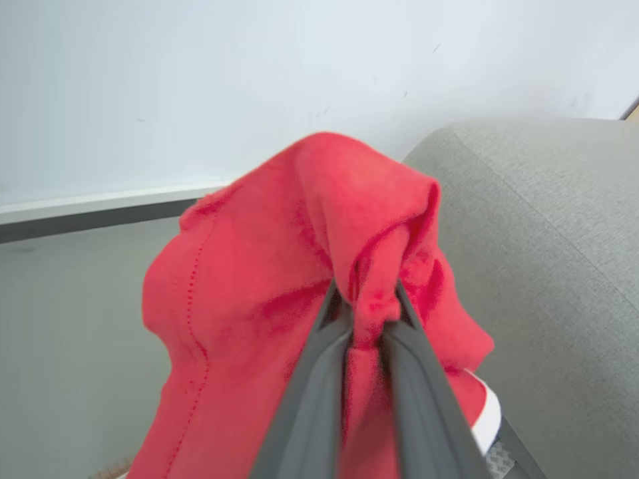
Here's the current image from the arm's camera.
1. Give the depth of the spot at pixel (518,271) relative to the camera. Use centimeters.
36
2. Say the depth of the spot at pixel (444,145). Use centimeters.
45
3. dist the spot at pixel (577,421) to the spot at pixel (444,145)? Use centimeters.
38
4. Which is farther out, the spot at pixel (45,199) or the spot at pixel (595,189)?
spot at pixel (45,199)
